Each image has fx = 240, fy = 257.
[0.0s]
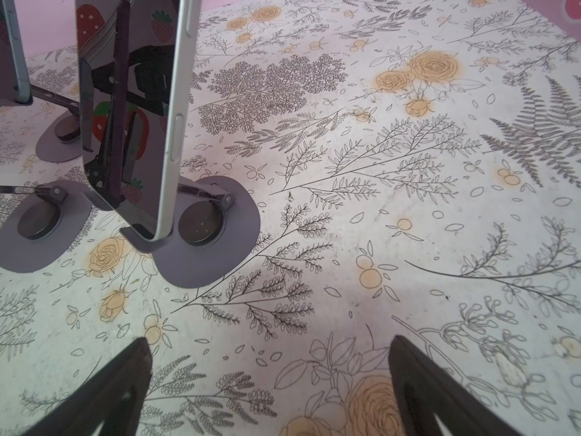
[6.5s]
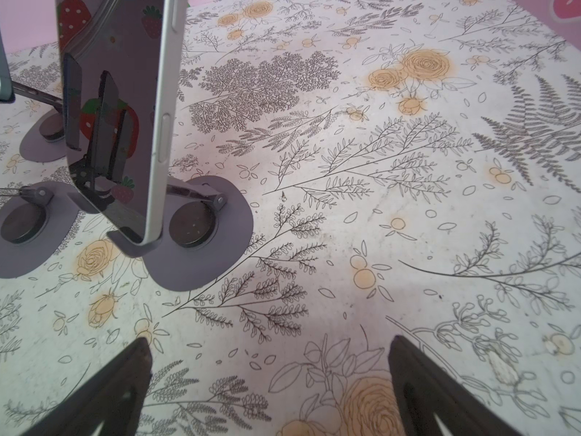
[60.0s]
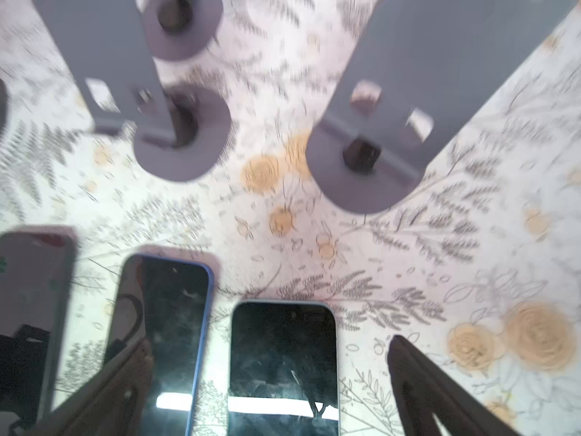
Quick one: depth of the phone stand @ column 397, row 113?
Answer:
12.1 cm
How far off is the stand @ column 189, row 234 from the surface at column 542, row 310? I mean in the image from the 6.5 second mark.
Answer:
20.8 cm
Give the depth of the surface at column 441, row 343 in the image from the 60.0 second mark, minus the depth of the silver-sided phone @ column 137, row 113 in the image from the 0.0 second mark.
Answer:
7.6 cm
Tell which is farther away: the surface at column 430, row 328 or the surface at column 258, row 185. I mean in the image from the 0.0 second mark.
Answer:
the surface at column 258, row 185
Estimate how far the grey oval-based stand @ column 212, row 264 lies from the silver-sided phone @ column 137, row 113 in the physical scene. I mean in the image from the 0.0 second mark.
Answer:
10.1 cm
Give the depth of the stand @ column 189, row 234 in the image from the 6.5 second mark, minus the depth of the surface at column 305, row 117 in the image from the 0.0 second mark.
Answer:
-5.6 cm
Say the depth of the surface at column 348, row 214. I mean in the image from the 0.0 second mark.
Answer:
17.6 cm
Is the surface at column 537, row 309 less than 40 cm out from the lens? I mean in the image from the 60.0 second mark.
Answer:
yes
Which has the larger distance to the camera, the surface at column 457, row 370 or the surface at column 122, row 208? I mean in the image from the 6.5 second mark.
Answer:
the surface at column 457, row 370
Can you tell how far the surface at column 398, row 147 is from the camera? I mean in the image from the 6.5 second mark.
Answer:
19.7 cm
